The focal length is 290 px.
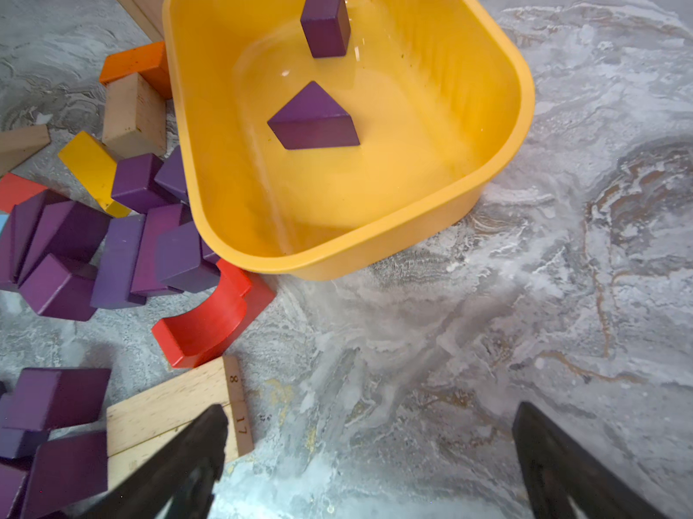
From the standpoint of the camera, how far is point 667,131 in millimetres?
160

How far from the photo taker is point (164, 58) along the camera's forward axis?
0.26 metres

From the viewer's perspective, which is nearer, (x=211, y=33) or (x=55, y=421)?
(x=55, y=421)

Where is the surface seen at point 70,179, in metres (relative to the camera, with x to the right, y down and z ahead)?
(-0.243, -0.066, 0.275)

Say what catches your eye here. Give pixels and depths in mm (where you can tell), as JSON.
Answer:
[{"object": "red arch", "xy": [214, 315], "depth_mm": 185}, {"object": "storage bin", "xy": [506, 134]}]

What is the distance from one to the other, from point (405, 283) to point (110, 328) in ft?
0.68

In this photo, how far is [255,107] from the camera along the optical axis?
0.24m

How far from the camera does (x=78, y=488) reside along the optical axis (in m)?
0.17

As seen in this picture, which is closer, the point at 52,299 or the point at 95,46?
the point at 52,299

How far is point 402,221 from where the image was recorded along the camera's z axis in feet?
0.37

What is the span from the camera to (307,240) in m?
0.19

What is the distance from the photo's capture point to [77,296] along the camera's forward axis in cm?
20.7

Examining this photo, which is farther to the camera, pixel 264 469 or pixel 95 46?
pixel 95 46

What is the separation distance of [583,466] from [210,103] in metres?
0.24

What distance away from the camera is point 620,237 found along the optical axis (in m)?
0.15

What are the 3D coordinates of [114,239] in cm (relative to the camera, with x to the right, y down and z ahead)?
(-16.4, -1.3, 21.9)

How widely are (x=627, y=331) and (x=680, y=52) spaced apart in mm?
180

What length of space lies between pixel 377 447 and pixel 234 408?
7.9cm
